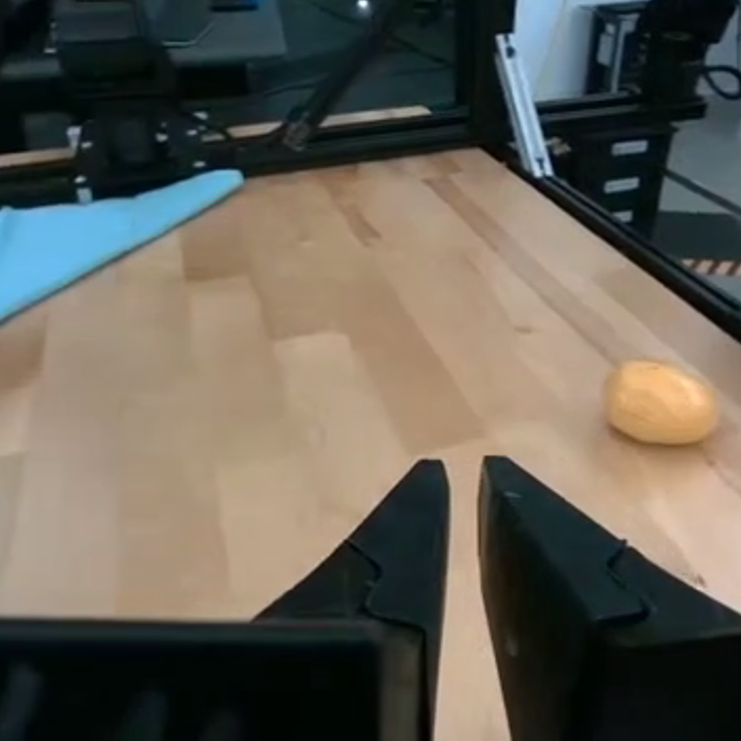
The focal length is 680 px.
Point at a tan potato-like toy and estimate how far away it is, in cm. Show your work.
Position in the image: (658, 401)
Endpoints: (607, 403), (714, 403)
Size in pixels = 714 - 607 = 107 px
True size ≈ 5.2 cm
Distance from the camera = focal length × true size / size in pixels = 680 × 5.2 / 107 = 33.0 cm
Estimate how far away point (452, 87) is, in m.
0.789
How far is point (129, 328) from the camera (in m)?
0.455
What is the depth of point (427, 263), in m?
0.523
